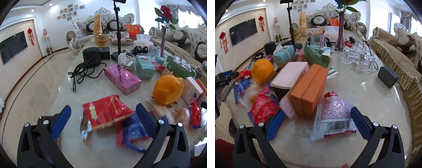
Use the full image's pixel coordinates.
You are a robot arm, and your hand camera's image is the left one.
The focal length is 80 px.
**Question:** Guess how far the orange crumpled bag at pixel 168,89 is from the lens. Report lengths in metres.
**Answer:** 0.121 metres

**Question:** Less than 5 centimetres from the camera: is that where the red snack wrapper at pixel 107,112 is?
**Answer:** no

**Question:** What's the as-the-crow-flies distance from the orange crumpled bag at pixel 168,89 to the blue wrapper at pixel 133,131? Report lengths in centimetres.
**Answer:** 10.7 centimetres

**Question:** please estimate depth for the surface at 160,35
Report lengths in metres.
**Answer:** 1.086 metres

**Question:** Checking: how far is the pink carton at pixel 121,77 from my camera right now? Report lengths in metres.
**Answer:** 0.220 metres

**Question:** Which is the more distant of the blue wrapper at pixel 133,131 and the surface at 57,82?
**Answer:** the surface at 57,82

